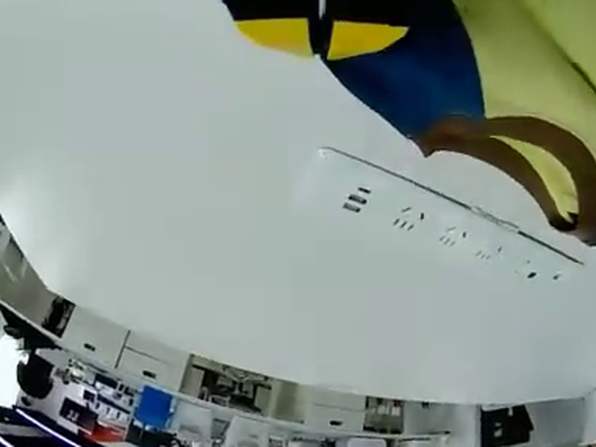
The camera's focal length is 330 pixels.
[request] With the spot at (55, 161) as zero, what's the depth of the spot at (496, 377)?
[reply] 28.4 cm
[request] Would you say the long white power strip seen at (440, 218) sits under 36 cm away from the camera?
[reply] yes
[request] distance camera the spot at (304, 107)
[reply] 18.2 cm
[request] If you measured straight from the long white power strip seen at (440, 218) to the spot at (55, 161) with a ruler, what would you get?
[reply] 35.3 cm
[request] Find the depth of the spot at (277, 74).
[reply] 16.8 cm
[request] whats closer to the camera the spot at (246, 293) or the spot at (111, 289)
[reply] the spot at (246, 293)
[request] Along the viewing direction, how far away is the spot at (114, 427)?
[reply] 409.7 cm
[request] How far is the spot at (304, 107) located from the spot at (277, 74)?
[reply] 2.5 cm
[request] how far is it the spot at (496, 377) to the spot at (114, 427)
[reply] 586.0 cm
